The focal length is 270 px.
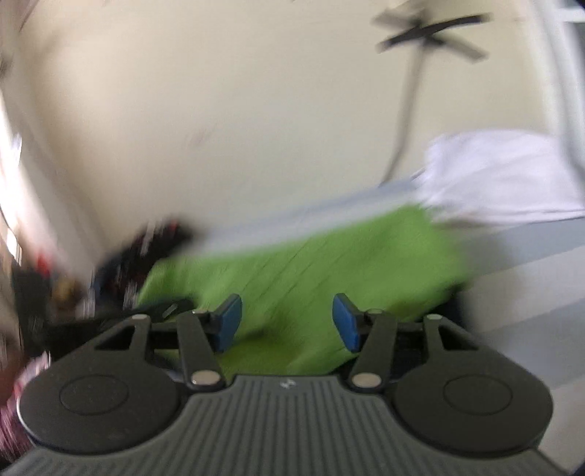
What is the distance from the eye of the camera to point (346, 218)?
1.434ft

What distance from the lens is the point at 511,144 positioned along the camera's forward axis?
227 mm

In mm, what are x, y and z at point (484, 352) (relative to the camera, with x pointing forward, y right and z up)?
(61, 57, -32)

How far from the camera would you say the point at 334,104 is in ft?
1.293

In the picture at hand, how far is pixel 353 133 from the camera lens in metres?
0.402

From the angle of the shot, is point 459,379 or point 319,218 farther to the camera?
point 319,218

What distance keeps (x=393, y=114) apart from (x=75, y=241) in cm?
95.4

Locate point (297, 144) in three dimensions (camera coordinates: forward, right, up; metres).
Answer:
(0.438, 0.011, 0.166)

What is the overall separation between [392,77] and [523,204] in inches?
10.71

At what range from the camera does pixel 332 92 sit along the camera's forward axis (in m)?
0.387

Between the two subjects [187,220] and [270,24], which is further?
[187,220]

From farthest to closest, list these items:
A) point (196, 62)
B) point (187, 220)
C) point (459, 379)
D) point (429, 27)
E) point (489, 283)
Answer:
point (187, 220)
point (196, 62)
point (429, 27)
point (489, 283)
point (459, 379)

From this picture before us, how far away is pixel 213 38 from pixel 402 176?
0.431m

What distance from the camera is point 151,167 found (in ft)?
1.831

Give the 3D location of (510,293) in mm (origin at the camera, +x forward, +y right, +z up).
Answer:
(174, 188, -42)

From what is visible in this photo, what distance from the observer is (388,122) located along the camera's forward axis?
14.83 inches

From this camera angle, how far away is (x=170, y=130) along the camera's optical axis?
505mm

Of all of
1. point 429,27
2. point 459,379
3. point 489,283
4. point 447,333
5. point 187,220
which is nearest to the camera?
point 459,379

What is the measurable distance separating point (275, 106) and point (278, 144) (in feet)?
0.224

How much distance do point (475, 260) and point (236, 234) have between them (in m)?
0.426

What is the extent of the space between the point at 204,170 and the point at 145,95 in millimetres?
245

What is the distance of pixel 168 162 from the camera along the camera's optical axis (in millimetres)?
538

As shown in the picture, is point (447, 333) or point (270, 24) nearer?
point (447, 333)
